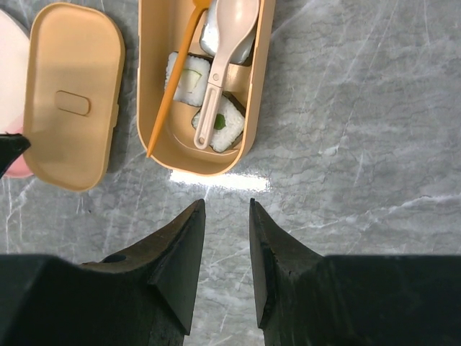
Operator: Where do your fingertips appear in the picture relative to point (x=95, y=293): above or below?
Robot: above
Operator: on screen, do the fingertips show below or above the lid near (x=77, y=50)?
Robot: below
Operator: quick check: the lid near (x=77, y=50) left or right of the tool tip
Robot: left
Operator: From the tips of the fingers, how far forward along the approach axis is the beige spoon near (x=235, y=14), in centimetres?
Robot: roughly 13.2 cm
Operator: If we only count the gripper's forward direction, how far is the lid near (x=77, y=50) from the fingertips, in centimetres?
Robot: roughly 20.2 cm
